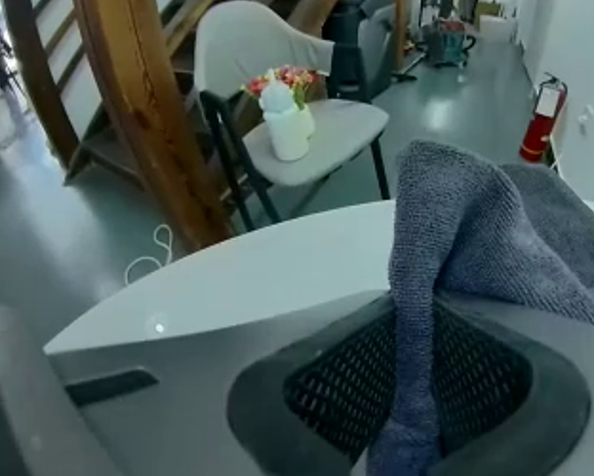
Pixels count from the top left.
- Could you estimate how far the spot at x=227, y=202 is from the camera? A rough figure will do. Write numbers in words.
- One thousand one hundred sixty-four millimetres.
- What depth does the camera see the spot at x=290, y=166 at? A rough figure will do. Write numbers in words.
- Seven hundred twenty-nine millimetres.
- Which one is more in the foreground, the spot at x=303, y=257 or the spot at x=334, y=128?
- The spot at x=303, y=257.
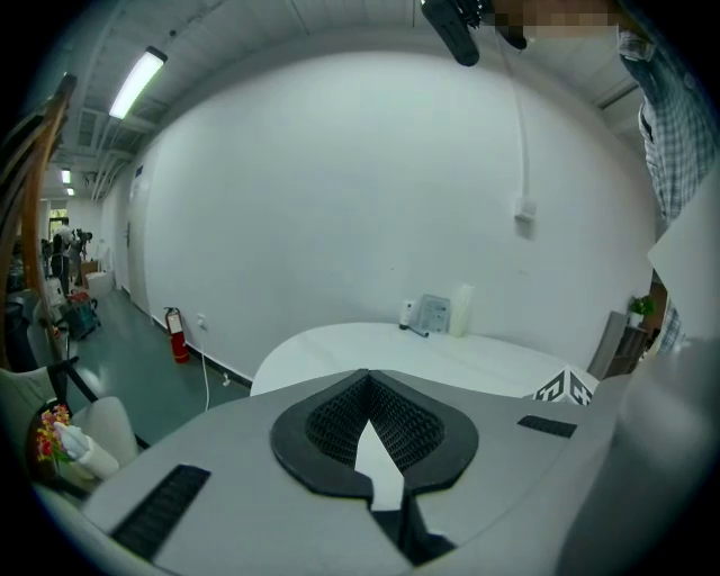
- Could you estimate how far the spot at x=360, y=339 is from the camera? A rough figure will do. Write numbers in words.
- Five hundred thirty millimetres.
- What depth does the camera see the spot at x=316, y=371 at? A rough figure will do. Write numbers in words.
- Three hundred fifty-four millimetres.
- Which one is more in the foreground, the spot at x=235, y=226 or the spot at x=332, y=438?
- The spot at x=332, y=438.
